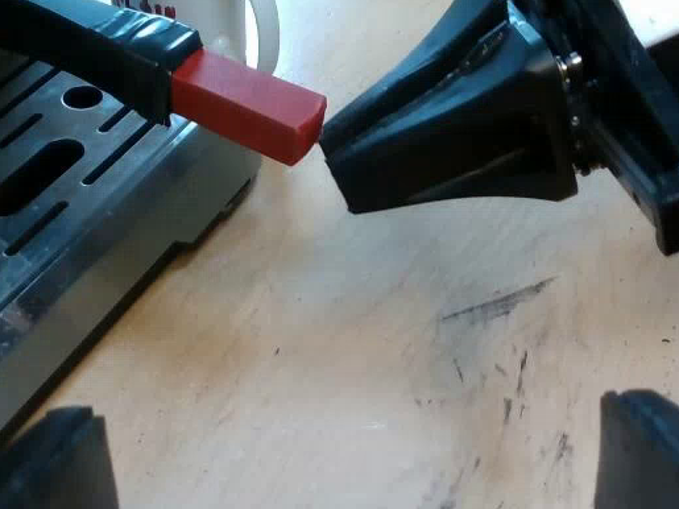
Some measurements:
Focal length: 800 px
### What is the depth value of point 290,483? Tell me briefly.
Estimated at 0.323 m.

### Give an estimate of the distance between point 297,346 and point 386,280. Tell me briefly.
Just about 0.062 m.

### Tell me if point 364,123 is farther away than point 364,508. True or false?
False

